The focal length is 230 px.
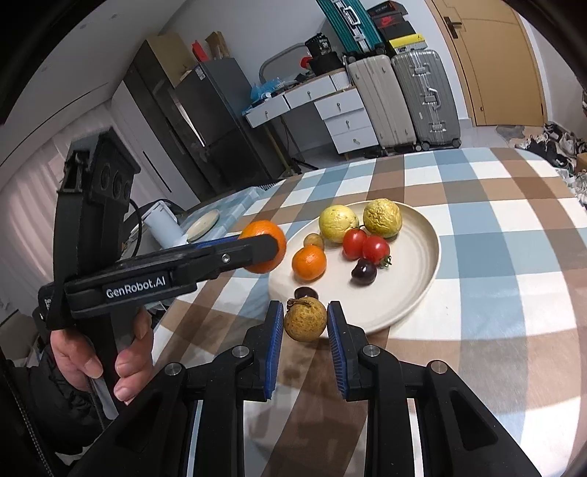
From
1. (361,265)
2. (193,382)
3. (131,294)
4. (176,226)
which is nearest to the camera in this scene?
(193,382)

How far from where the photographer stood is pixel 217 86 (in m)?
1.476

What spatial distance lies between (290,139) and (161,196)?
2246 millimetres

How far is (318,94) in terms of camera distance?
1.359 meters

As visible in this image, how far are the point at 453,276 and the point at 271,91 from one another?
2.053 meters

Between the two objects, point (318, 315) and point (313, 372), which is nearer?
point (318, 315)

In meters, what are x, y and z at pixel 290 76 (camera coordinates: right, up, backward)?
(-0.122, 1.663, -1.625)

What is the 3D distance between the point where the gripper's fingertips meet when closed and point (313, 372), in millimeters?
91

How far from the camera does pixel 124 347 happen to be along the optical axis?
114mm

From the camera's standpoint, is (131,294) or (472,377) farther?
(472,377)

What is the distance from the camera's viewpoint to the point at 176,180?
2.662 meters

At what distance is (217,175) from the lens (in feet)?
7.825

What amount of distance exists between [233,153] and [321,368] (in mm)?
2223

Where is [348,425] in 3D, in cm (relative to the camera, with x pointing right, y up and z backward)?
(3.5, -13.3, -13.5)

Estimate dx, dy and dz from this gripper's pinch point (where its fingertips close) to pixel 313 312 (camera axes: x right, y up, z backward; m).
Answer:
(0.004, 0.007, 0.019)

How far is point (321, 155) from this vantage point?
205.9cm

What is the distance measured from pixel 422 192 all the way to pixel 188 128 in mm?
2567

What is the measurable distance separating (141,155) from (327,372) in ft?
11.944

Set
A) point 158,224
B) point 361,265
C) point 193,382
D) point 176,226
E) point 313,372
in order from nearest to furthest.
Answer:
1. point 193,382
2. point 313,372
3. point 361,265
4. point 158,224
5. point 176,226

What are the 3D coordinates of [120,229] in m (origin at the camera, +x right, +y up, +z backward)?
(-0.135, 0.018, -0.125)

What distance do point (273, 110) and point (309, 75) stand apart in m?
0.460

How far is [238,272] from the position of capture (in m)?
0.363

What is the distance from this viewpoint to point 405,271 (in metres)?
0.214

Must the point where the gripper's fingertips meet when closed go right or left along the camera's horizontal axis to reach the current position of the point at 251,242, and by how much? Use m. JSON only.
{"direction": "left", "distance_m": 0.035}

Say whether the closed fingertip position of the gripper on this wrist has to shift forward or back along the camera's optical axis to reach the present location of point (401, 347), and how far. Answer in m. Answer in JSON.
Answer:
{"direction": "forward", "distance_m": 0.037}

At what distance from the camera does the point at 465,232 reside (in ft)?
0.698

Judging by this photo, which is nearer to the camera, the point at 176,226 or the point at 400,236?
the point at 400,236
